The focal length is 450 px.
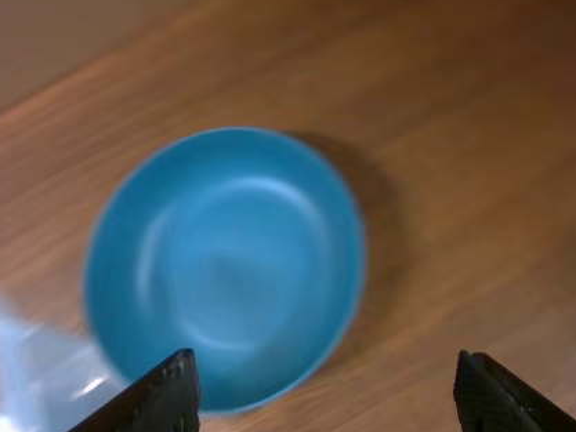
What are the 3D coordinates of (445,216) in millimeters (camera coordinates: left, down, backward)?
(-122, 0, -335)

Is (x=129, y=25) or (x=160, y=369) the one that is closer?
(x=160, y=369)

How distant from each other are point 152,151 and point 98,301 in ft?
0.46

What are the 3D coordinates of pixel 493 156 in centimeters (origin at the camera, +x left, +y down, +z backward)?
(-16.5, -4.7, -34.1)

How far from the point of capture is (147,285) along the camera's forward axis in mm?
368

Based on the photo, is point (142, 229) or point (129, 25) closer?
point (142, 229)

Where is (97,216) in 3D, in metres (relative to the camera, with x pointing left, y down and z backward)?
(0.163, 0.000, -0.407)

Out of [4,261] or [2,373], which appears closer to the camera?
[2,373]

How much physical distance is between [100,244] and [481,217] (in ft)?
0.96

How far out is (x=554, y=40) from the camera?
36.0 centimetres

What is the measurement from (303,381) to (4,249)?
28.7 centimetres

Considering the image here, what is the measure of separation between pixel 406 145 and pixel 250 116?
14.1cm

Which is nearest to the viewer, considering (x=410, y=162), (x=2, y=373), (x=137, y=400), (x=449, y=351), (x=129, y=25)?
(x=137, y=400)

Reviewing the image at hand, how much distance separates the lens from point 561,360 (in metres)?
0.29

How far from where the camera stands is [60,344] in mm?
296

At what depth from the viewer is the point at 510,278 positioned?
31.0cm

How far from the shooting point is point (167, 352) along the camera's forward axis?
348 millimetres

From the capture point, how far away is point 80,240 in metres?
0.40

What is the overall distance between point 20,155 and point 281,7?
0.28 m

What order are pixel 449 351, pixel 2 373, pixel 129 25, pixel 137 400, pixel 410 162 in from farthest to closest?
pixel 129 25, pixel 410 162, pixel 449 351, pixel 2 373, pixel 137 400

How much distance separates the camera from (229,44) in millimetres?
436

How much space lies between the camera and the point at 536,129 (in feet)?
1.11

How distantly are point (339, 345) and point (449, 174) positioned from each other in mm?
158
